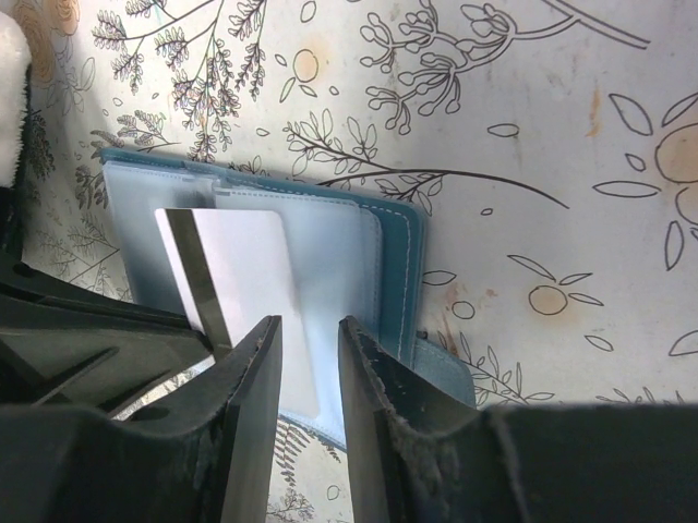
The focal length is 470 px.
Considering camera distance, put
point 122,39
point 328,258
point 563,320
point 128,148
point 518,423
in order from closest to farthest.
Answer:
point 518,423, point 563,320, point 328,258, point 122,39, point 128,148

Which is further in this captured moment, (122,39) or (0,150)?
(0,150)

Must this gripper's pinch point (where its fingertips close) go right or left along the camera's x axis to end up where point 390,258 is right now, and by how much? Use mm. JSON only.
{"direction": "right", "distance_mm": 24}

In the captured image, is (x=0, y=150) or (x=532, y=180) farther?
(x=0, y=150)

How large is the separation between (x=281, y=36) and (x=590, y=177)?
90mm

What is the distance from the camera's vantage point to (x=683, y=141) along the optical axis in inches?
3.60

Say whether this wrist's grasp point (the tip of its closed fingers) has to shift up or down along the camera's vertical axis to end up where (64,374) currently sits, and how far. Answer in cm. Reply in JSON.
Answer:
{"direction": "down", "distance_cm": 2.5}

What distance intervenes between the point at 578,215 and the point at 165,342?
0.499 ft

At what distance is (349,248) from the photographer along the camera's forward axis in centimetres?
14.1

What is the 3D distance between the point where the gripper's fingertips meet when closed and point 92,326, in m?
0.09

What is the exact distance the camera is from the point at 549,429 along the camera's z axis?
0.107 feet

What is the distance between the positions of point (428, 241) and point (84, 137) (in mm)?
187

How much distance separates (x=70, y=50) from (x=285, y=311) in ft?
0.52

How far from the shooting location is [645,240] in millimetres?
101

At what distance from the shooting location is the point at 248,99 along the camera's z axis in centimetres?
15.1

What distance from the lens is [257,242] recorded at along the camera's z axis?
0.16 m

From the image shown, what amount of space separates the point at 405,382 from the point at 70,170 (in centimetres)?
23.6

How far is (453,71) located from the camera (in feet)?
0.36

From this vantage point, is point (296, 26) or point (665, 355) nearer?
point (665, 355)

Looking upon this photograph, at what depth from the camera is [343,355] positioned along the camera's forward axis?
133 mm

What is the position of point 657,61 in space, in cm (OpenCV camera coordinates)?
(5.6, -3.6, 9.0)

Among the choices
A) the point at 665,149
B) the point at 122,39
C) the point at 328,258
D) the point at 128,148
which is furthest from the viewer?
the point at 128,148

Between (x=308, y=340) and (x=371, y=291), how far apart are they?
0.04 metres

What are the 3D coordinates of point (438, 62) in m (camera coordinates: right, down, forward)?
(0.021, -0.046, 0.112)

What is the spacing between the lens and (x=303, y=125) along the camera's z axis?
0.14 meters

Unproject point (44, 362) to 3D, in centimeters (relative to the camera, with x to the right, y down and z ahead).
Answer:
(-12.1, 4.0, 17.7)

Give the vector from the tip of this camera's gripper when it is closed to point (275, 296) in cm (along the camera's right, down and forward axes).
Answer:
(-1.3, -0.8, 1.5)
